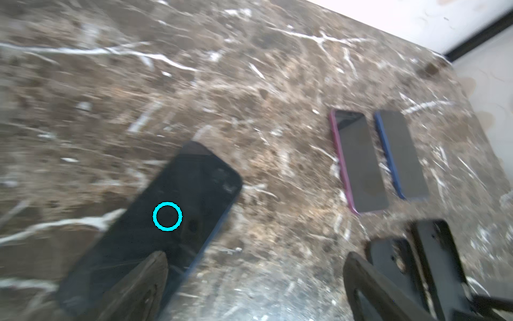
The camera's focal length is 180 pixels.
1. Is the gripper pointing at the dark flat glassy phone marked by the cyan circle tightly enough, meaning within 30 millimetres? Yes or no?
No.
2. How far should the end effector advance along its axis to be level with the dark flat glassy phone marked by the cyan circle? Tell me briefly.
About 60 millimetres along the axis.
